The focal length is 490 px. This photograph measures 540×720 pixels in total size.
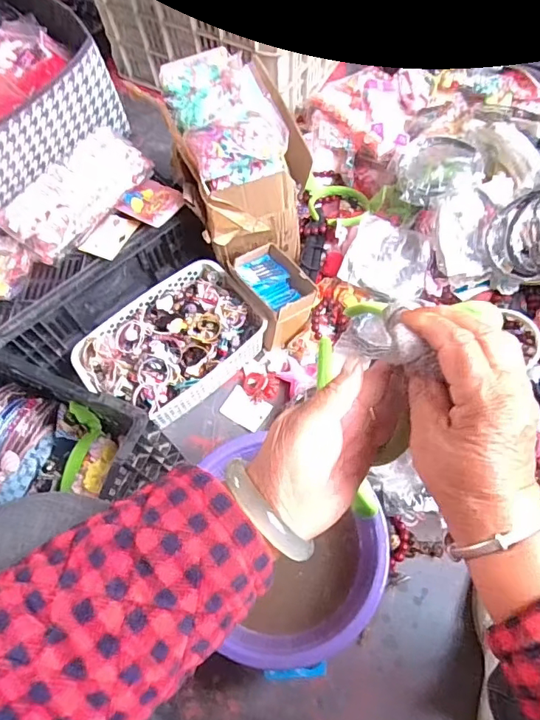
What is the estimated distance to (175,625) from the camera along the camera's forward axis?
25.5 centimetres

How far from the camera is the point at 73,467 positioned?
663 mm

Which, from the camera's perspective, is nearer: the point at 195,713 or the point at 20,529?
the point at 20,529

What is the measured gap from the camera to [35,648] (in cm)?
23.4

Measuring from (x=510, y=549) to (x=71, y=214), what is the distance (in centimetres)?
70.9

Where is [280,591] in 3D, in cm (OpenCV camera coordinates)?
(1.6, 33.6, 71.1)

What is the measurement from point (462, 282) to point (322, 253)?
264 millimetres

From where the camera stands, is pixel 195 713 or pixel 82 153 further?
pixel 82 153

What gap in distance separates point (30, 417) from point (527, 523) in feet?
2.179

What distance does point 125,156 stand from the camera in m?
0.759

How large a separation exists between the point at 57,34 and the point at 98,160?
22.0 cm

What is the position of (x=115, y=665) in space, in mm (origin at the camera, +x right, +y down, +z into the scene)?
(-76, 150, 240)

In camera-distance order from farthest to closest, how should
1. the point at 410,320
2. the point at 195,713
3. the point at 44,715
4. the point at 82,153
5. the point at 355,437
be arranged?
the point at 82,153
the point at 195,713
the point at 355,437
the point at 410,320
the point at 44,715

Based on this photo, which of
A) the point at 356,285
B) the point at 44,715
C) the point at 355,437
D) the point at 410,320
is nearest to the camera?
the point at 44,715

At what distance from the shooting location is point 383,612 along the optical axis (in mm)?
710

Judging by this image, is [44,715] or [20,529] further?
[20,529]

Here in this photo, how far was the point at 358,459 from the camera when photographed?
326mm

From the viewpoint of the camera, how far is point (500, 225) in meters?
0.855

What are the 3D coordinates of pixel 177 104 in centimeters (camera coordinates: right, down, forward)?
(-14.6, -40.4, 77.4)

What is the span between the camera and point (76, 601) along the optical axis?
0.804 ft

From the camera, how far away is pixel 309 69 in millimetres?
1106

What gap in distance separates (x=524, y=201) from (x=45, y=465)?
0.875m

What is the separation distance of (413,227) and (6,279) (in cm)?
72.5
